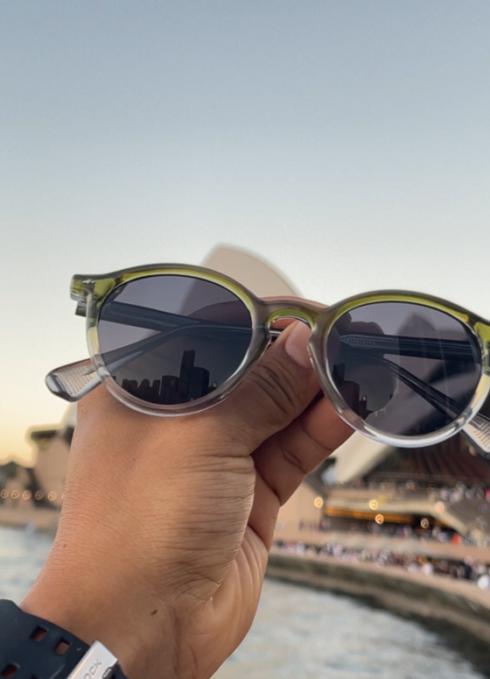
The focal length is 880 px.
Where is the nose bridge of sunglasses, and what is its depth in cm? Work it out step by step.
Position in the image: (290, 314)
Opposite edges: (266, 319), (319, 310)
Apparent span = sqrt((319 - 266)**2 + (319 - 310)**2) = 54 px
Physical span ~ 1.7 cm
Distance = focal length * physical span / apparent span = 880 * 1.7 / 54 = 27.7 cm
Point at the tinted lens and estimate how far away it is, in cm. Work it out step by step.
Position in the image: (403, 365)
Opposite edges: (328, 343), (475, 388)
Apparent span = sqrt((475 - 328)**2 + (388 - 343)**2) = 154 px
Physical span ~ 5.0 cm
Distance = focal length * physical span / apparent span = 880 * 5.0 / 154 = 28.6 cm
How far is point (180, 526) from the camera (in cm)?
27.5
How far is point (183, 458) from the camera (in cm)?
27.6
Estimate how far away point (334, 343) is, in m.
0.284
